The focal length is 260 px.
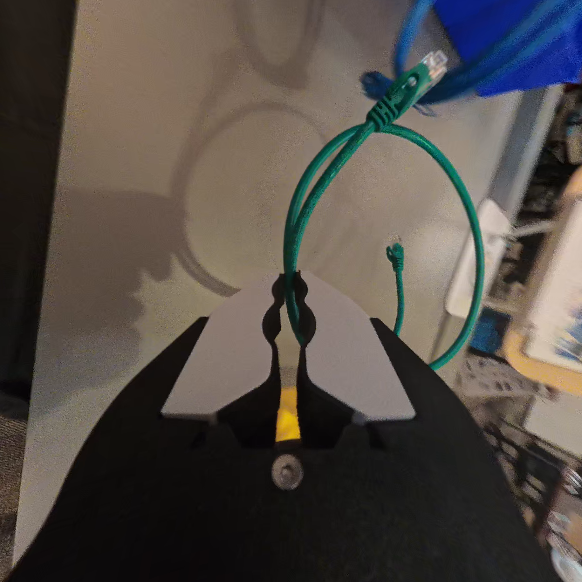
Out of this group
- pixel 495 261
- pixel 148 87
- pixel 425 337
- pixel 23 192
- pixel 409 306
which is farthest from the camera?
pixel 495 261

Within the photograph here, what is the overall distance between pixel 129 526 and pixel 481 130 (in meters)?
0.578

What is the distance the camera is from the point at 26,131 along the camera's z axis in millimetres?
190

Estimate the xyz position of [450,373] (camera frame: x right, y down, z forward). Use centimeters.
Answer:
(37.7, 19.4, 60.0)

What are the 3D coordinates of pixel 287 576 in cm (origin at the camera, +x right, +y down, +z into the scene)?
(0.0, 4.2, 3.7)

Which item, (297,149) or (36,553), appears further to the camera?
(297,149)

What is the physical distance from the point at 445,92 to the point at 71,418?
320mm

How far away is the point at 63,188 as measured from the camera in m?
0.159

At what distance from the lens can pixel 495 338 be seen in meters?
1.968

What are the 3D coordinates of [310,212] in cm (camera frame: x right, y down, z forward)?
(1.0, -3.9, 12.7)

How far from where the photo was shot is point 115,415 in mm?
62

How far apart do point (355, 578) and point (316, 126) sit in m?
0.289

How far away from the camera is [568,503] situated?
3.226 metres

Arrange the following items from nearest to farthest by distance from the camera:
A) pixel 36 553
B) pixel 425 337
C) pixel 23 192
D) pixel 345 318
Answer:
pixel 36 553 → pixel 345 318 → pixel 23 192 → pixel 425 337

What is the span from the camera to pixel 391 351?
0.081 m

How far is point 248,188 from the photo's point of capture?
224 millimetres

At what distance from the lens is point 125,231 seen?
181mm

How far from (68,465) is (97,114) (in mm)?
252

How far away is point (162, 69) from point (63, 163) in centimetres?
8.9

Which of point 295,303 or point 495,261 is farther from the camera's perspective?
point 495,261

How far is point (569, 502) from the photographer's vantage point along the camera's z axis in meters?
3.236

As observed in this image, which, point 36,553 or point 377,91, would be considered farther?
point 377,91

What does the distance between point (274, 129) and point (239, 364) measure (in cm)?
22.0
